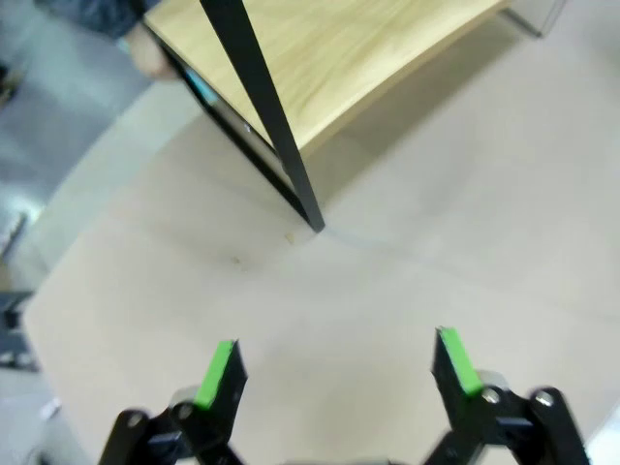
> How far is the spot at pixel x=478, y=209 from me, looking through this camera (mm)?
About 327 mm
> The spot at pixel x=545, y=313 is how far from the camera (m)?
About 0.299 m
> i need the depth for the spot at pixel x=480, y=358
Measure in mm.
About 300 mm
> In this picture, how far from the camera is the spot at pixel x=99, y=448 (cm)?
About 32.2 cm
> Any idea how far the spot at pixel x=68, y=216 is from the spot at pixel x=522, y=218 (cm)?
About 181.1 cm
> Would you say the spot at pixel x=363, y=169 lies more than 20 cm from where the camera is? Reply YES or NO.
YES
